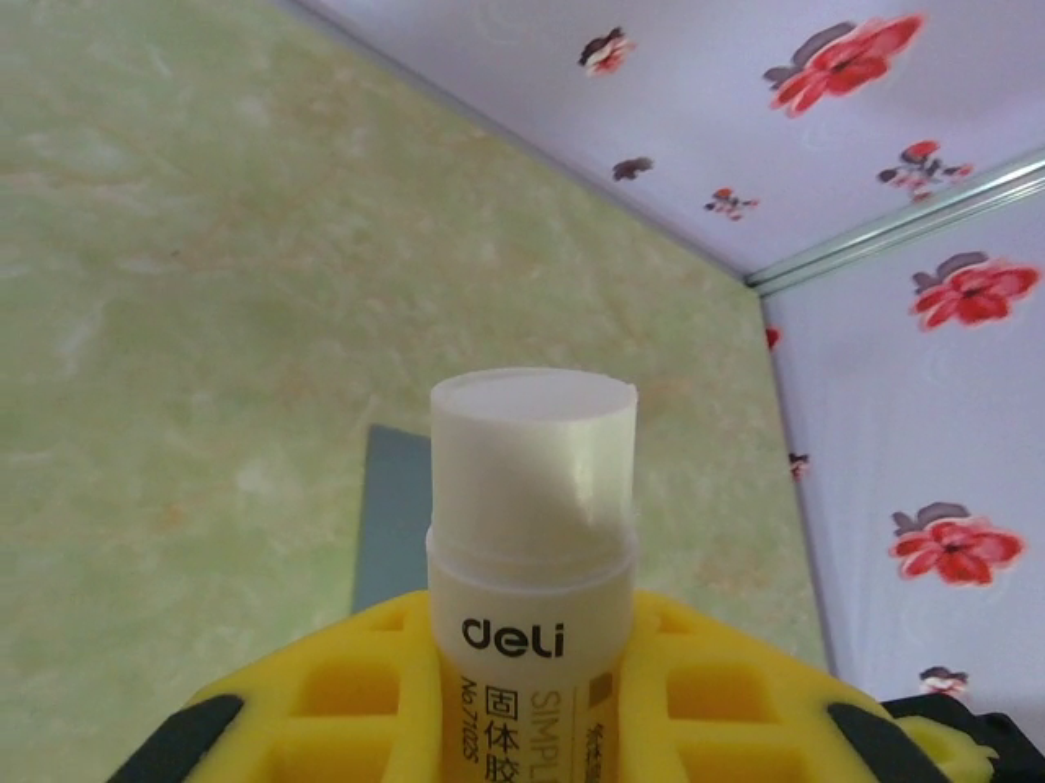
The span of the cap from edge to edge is 2.1 centimetres.
